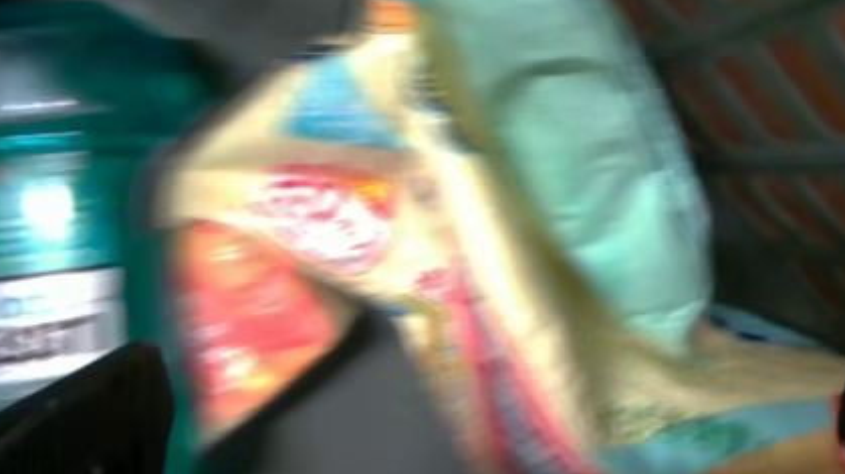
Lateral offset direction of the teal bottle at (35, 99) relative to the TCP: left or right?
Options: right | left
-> left
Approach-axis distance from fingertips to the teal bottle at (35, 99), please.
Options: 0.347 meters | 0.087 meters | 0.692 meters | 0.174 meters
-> 0.087 meters
